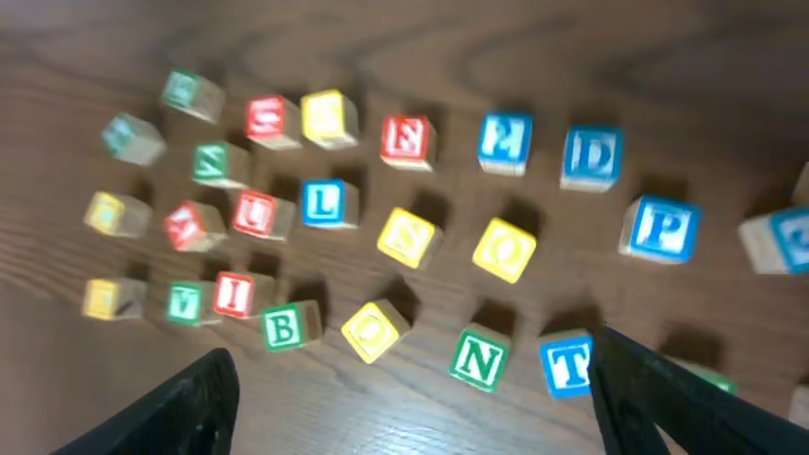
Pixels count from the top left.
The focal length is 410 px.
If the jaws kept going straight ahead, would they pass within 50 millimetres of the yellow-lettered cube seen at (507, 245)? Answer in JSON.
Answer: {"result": false}
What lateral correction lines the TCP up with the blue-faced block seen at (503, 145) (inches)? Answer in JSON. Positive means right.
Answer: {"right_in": 2.5}
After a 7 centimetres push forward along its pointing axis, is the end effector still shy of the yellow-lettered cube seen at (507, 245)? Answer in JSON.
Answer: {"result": true}
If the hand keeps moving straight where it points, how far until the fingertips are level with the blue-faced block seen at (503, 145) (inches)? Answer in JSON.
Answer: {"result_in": 7.1}
